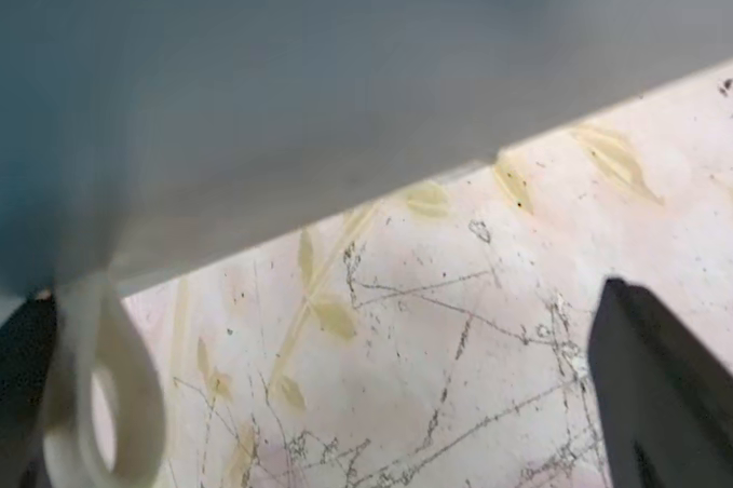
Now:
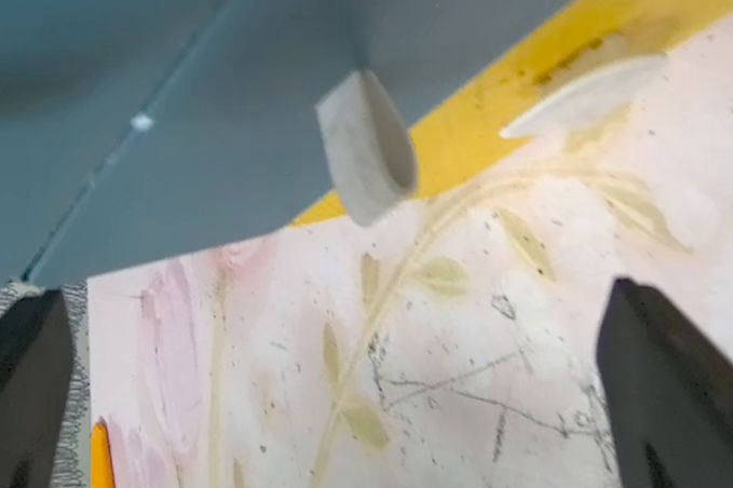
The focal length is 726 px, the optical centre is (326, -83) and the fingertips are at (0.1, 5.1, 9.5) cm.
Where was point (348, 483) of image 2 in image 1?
[312, 366]
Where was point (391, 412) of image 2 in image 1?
[361, 311]
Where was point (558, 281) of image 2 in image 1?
[535, 214]
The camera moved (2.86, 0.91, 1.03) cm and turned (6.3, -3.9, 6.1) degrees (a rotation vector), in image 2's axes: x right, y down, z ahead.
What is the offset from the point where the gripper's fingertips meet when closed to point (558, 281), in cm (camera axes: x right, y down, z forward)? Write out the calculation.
In image 1: (535, 214)
Lens distortion: small
With the camera's turn undone = (535, 214) rotated by (-6.3, 3.9, -6.1) degrees = (640, 292)
Disparity in x = 640 - 558 = 82 px
Pixels from centre = 640 - 326 = 314 px
Depth = (focal length * move right - pixels from centre * move ahead) / disparity = (726 * 2.86 - 314 * 1.03) / 82 = (2076.36 - 323.42) / 82 = 1752.94 / 82 = 21.4 cm
Right of the camera ~ 6.9 cm
Down from the camera ~ 10.1 cm
Offset = (right, down, depth) - fingertips = (6.9, 10.1, 21.4) - (0.1, 5.1, 9.5) = (6.8, 5.0, 11.9) cm
Between the fingers? no
